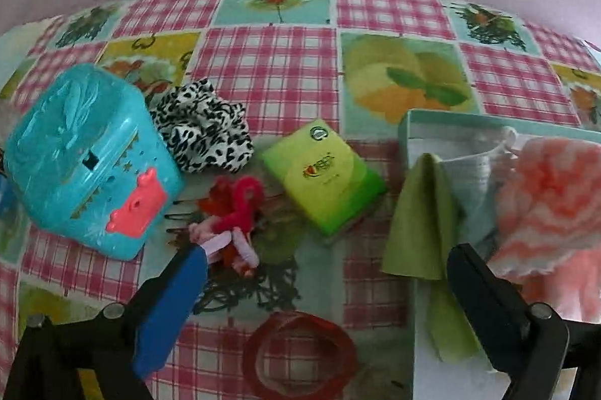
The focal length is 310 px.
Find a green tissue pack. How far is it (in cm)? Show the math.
Location: (324, 178)
Endpoints: (289, 134), (360, 215)
Span in pixels = sqrt((360 - 289)**2 + (215 - 134)**2) = 108 px
True span ~ 6.3 cm
Distance from the camera = focal length * true span / span in pixels = 310 * 6.3 / 108 = 18.1 cm
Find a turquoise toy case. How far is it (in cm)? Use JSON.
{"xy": [89, 157], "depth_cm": 10.1}
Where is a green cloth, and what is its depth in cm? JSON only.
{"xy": [420, 218], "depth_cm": 14.6}
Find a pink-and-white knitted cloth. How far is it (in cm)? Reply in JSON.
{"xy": [574, 203], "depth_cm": 11.0}
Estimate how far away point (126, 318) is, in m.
0.062
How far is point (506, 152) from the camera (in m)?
0.154
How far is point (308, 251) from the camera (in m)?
0.172
